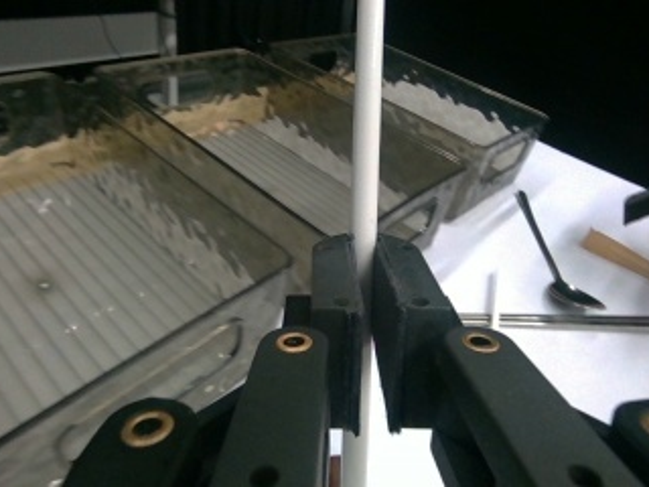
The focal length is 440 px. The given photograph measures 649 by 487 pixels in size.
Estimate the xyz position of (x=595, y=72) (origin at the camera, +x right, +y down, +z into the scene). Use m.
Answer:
(0.414, -0.262, 0.670)

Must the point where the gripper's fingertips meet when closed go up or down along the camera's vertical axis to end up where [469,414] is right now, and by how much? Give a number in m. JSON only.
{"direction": "down", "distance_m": 0.016}

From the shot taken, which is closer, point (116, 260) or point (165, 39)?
point (116, 260)

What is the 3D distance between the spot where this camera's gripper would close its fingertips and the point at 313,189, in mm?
295

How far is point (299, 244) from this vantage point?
251 mm

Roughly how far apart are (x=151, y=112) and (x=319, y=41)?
279 millimetres

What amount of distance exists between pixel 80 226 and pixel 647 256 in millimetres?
492

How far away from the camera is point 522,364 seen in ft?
0.217

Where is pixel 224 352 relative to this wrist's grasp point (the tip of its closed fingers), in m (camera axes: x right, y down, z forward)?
(-0.058, 0.045, 0.099)

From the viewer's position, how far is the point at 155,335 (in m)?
0.254

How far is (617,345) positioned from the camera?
0.320 metres

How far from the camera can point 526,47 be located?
72.0 centimetres

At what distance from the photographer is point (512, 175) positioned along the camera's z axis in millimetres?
464

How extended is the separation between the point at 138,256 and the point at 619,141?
717 millimetres

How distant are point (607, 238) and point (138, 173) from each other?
395 mm

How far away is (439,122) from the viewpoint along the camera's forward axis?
527 mm

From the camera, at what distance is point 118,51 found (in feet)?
5.110

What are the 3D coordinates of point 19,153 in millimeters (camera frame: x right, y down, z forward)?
(-232, -69, 332)

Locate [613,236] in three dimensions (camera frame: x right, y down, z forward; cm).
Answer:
(28.5, -0.7, 43.2)

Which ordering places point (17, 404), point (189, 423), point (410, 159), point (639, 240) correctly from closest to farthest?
point (189, 423) → point (17, 404) → point (410, 159) → point (639, 240)

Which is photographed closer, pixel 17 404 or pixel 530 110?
pixel 17 404

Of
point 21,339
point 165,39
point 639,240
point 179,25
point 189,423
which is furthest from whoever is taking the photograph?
point 179,25

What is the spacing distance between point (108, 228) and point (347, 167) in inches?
8.35

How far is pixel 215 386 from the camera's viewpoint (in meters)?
0.226

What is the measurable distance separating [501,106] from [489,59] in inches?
13.79

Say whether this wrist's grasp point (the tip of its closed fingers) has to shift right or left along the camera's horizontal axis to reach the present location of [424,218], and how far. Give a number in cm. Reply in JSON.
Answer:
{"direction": "right", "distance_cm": 6.5}

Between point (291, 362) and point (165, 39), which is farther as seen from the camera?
point (165, 39)
